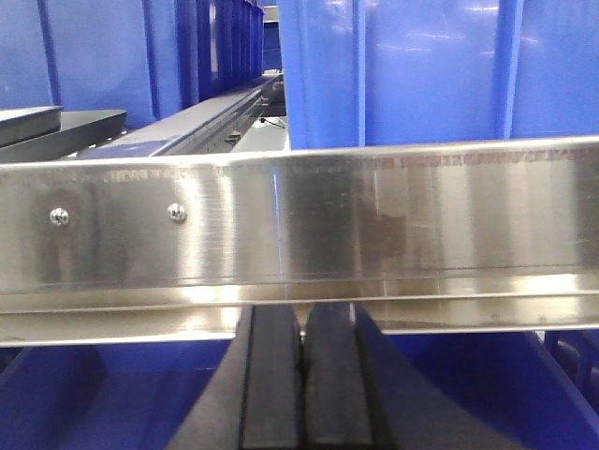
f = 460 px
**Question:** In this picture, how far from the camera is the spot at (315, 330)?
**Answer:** Approx. 9.8 centimeters

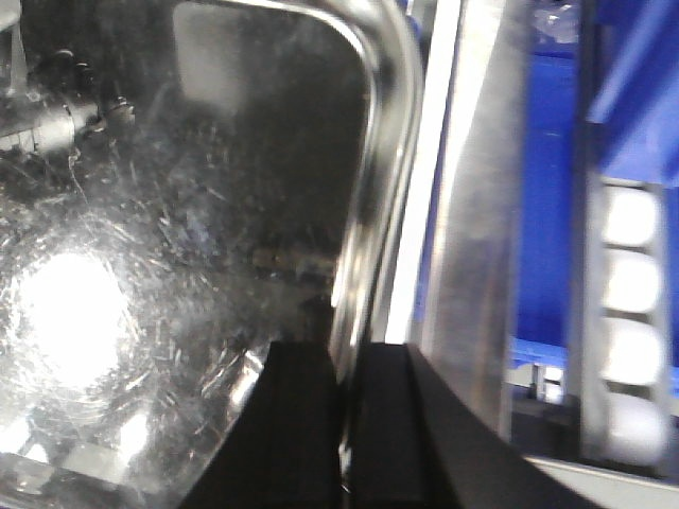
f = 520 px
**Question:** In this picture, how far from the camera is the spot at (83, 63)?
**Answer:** Approx. 19.4 centimeters

